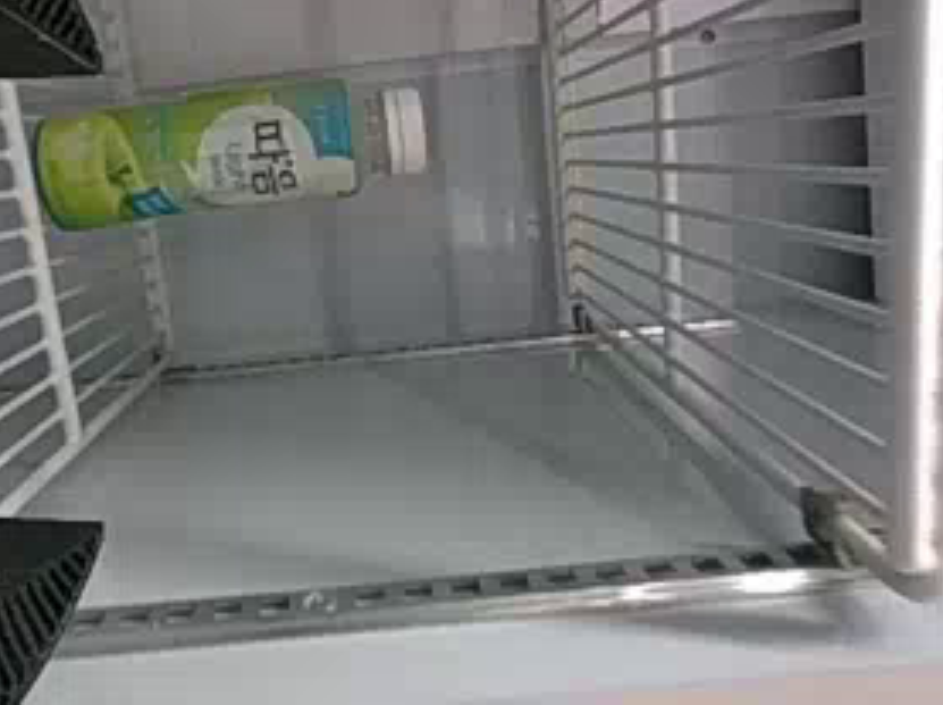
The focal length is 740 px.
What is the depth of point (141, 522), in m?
0.289
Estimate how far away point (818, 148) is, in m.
0.492
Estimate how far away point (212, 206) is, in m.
0.342
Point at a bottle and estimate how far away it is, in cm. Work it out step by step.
Position in the image: (287, 141)
Edges: (39, 174), (424, 125)
Size in the image = sqrt((424 - 39)^2 + (174 - 125)^2) = 388 px
Real size: about 17.5 cm
Depth = focal length * real size / size in the image = 740 * 17.5 / 388 = 33.4 cm
